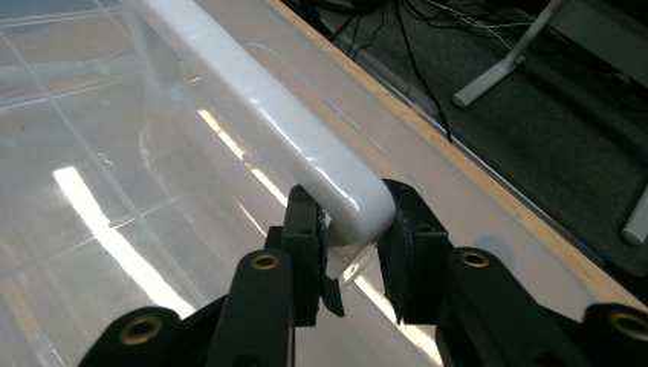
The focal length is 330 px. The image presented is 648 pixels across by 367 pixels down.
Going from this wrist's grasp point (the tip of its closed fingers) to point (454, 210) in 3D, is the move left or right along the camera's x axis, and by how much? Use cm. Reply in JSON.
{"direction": "right", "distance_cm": 13.6}

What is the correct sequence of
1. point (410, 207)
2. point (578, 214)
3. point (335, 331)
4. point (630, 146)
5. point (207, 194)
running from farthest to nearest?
1. point (630, 146)
2. point (578, 214)
3. point (207, 194)
4. point (335, 331)
5. point (410, 207)

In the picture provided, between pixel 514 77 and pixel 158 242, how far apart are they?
1.642 m

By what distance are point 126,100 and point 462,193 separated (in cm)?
39.3

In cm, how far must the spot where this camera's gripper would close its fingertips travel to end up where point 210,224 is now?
23.8

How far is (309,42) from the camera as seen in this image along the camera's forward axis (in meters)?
0.454

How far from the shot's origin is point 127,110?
36.2 centimetres

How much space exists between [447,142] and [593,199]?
47.29 inches

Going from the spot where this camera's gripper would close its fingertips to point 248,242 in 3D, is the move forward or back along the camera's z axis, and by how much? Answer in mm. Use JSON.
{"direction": "forward", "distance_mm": 202}

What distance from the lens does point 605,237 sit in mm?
1163

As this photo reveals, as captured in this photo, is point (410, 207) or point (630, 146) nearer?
point (410, 207)

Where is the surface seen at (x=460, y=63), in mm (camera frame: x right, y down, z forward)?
(611, -534, 1472)

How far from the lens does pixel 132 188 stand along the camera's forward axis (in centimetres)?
32.2

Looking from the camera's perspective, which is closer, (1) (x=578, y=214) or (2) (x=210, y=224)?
(2) (x=210, y=224)

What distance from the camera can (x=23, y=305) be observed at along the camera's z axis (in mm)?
264

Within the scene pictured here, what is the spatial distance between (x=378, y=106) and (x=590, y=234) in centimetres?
117.9

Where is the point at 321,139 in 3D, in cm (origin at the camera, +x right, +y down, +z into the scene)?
(0.0, -1.3, 10.1)

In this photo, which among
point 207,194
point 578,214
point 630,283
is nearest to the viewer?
point 207,194

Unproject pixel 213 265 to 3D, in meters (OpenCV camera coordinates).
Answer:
(-0.100, 0.074, 0.300)

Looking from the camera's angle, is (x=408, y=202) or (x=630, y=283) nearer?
(x=408, y=202)

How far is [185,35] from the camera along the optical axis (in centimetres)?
11.5

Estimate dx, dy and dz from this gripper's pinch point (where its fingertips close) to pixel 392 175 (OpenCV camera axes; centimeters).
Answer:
(6.9, -1.6, 26.3)

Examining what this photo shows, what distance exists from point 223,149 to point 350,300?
20.3 centimetres

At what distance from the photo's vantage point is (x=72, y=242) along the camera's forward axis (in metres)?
0.291

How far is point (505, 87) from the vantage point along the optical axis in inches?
56.86

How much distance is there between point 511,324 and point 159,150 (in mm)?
360

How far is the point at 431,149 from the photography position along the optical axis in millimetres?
400
